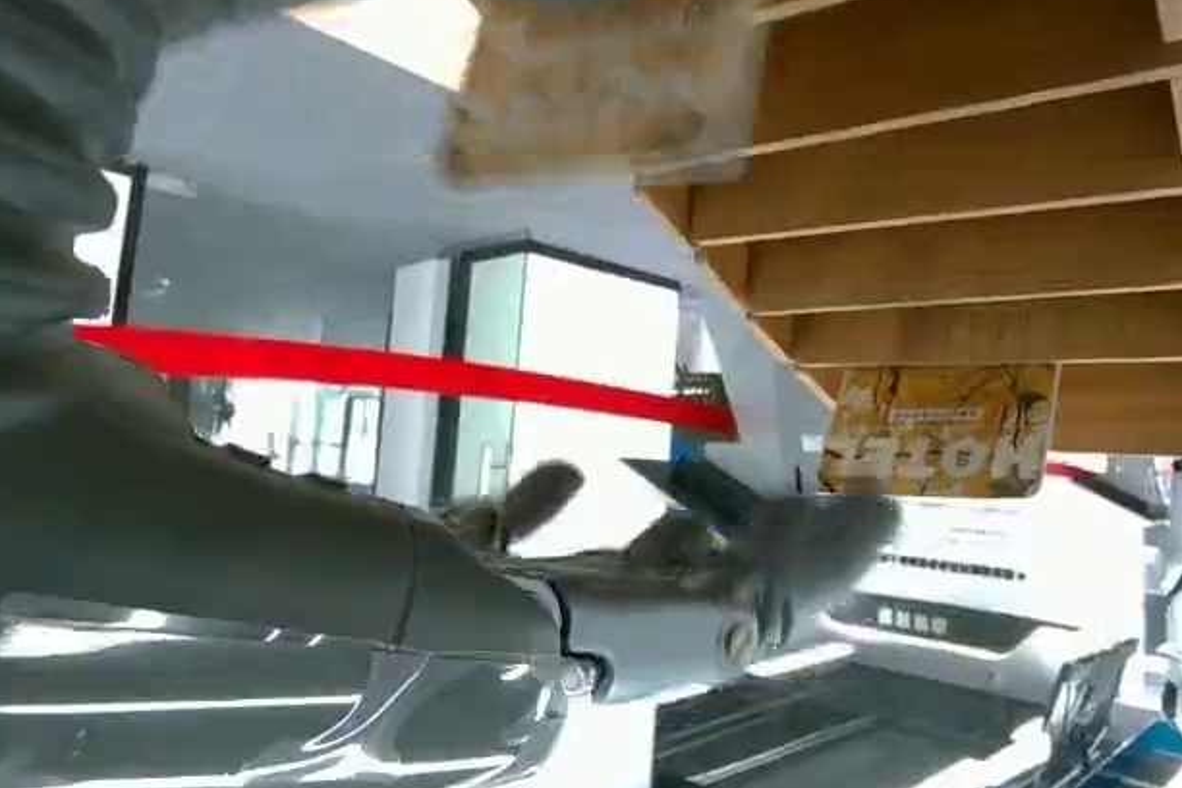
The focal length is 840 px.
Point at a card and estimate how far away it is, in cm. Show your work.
Pixel: (935, 431)
Edge pixels: (831, 431), (1051, 431)
Apparent size = 1051 - 831 = 220 px
True size ≈ 5.2 cm
Depth = focal length × true size / apparent size = 840 × 5.2 / 220 = 19.9 cm
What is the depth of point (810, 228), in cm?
16.9
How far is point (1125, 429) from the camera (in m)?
0.199
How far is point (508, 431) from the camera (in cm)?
335.0
